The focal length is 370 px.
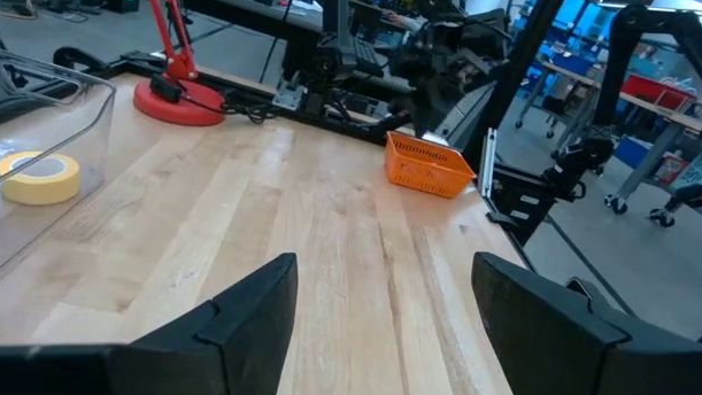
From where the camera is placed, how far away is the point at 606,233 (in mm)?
3019

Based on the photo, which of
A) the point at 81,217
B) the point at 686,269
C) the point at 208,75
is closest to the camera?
the point at 81,217

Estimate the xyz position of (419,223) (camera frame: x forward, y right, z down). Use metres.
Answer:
(0.565, 0.104, 0.039)

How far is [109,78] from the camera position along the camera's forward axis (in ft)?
2.153

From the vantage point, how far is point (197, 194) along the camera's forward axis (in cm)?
45.3

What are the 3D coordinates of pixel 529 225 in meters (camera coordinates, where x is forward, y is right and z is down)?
(0.881, 0.422, 0.067)

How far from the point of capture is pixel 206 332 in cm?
6.2

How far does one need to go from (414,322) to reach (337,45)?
535 millimetres

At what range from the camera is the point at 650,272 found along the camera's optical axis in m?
2.644

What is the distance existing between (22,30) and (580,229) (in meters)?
4.717

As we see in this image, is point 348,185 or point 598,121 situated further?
point 598,121

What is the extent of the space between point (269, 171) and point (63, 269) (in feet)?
0.963

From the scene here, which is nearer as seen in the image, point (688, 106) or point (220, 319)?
point (220, 319)

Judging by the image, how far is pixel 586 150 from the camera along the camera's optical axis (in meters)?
0.806

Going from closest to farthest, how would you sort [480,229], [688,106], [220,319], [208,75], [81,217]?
[220,319] < [81,217] < [480,229] < [208,75] < [688,106]

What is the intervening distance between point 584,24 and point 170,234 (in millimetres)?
5481

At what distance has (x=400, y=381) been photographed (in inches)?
12.51

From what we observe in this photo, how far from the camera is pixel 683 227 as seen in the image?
375.3 centimetres

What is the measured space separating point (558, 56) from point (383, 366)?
510.4 centimetres

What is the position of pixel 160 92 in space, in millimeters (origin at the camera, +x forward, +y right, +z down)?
(589, -304, -168)

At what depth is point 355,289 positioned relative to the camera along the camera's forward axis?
0.397 metres

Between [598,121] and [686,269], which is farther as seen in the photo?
[686,269]

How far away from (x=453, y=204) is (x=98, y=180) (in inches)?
20.74
